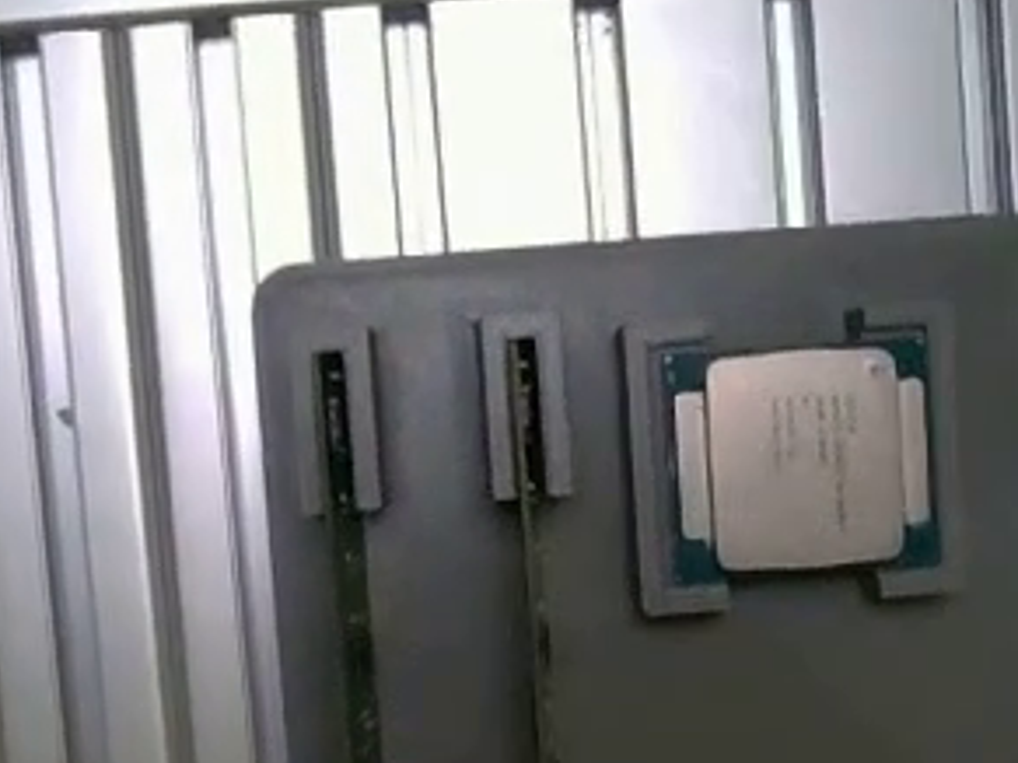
Prompt: What is the distance between the camera and the square silver CPU chip in mm? Roughly is fine. Answer in JSON.
Response: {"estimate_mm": 266}

Prompt: The square silver CPU chip width in mm? Roughly is fine. Answer in JSON.
Response: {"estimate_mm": 37}

